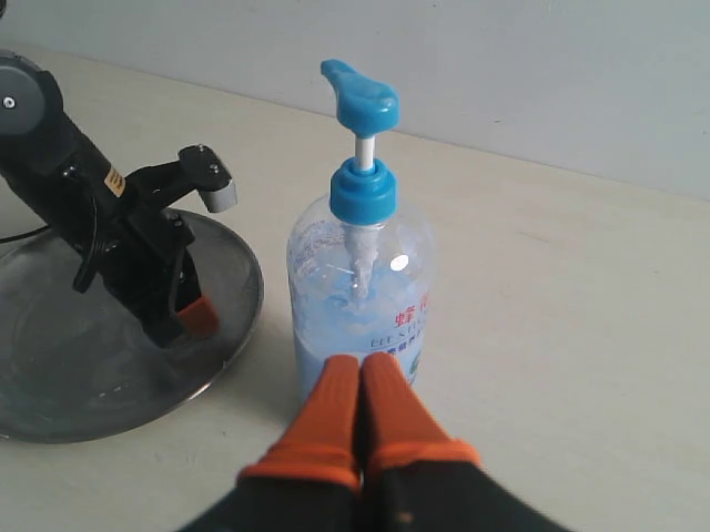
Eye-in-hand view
Depth-wise, point 118,105 or point 525,232: which comes first? Tell me briefly. -> Point 525,232, by the look of it.
Determine whether point 686,236 is located at a distance greater than 100 cm from the camera. Write 1 for yes and 0 for no. -> 0
Depth reading at point 30,265? Answer in a sentence. -> I'd estimate 53.3 cm.
Who's closer to the camera, point 627,294 or point 537,180? Answer in a sentence. -> That's point 627,294.
Depth of point 536,50 from the viewer? Answer in a sentence. -> It's about 58.4 cm away.
